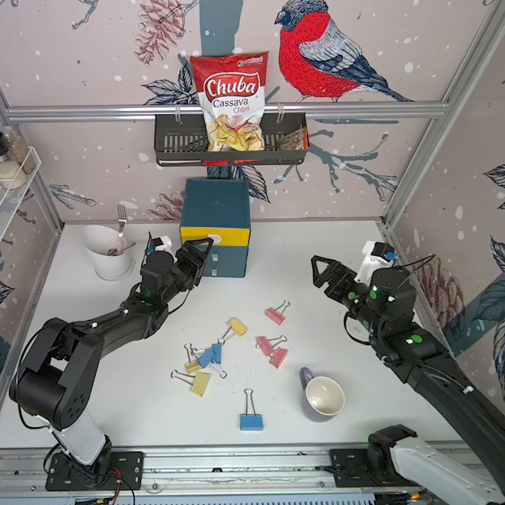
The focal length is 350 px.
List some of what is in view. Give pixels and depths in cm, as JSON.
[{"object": "blue binder clip", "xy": [209, 354], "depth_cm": 90.5}, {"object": "brown spice jar", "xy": [17, 148], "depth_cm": 86.1}, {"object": "yellow binder clip", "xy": [200, 382], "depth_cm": 85.9}, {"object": "yellow binder clip small", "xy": [192, 365], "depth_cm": 89.5}, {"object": "metal fork", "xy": [122, 209], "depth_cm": 103.4}]
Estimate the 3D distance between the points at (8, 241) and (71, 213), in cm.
28.2
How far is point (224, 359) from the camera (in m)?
0.913
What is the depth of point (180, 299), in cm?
78.3
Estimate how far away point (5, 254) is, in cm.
97.7
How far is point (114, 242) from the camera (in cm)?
106.9
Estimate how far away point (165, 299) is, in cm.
74.5
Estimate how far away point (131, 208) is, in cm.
123.8
